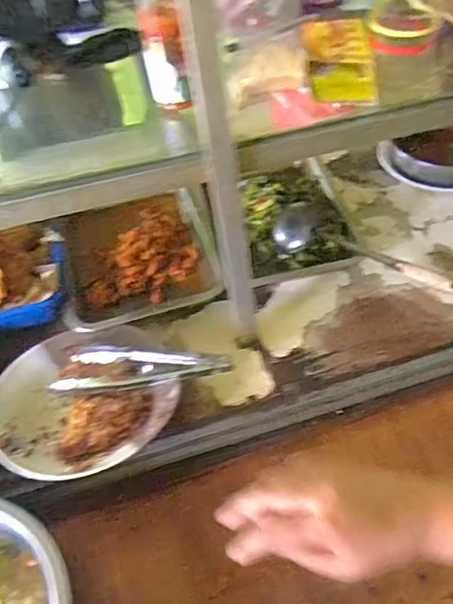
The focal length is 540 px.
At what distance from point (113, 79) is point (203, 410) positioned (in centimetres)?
37.1

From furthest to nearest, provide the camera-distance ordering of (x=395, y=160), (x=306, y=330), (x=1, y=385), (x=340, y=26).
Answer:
1. (x=395, y=160)
2. (x=306, y=330)
3. (x=1, y=385)
4. (x=340, y=26)

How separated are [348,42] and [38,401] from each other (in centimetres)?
49.1

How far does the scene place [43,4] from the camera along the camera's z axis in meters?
0.602

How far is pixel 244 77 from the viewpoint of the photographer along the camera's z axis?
579 millimetres

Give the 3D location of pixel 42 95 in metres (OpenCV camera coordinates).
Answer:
(-0.184, -0.205, 0.630)

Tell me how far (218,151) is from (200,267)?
0.928 feet

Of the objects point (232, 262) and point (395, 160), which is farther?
point (395, 160)

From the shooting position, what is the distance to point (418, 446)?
0.595 metres

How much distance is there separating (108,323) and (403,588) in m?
0.462

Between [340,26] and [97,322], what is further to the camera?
[97,322]

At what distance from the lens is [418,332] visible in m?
0.664

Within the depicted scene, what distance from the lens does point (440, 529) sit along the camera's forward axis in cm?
33.7

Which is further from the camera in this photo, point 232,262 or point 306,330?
point 306,330

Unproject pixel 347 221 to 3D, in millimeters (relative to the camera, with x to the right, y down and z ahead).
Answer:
(171, -108, 762)

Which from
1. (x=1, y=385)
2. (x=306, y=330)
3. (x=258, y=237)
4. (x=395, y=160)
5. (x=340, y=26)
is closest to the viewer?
(x=340, y=26)

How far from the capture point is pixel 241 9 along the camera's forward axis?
66.8cm

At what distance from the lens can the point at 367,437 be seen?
0.600 m

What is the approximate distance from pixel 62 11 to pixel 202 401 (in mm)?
416

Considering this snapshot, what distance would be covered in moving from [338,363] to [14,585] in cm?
41.4

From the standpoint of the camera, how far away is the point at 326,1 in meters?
0.720

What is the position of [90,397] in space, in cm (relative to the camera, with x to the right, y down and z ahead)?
(-14.8, 10.9, 61.3)

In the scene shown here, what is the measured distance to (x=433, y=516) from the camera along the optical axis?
0.341 m
